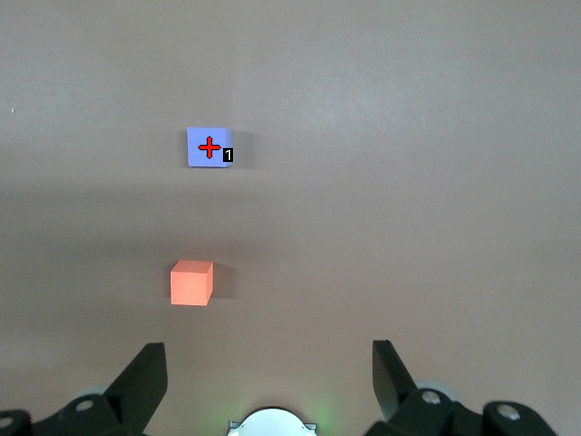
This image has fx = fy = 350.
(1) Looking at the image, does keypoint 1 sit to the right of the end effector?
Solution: No
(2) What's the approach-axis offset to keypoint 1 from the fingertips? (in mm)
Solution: 407 mm
